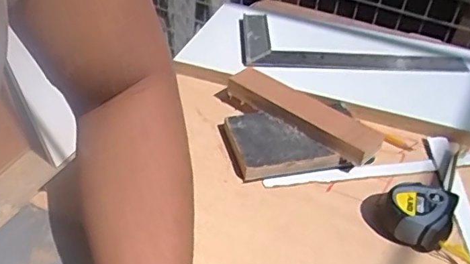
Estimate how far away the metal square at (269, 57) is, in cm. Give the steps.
Endpoints: (240, 51), (459, 57)
Physical span: about 31.9 cm
Apparent span = sqrt((459 - 240)^2 + (57 - 51)^2) = 219 px
Focal length: about 500 px
Depth = focal length * physical span / apparent span = 500 * 31.9 / 219 = 72.8 cm
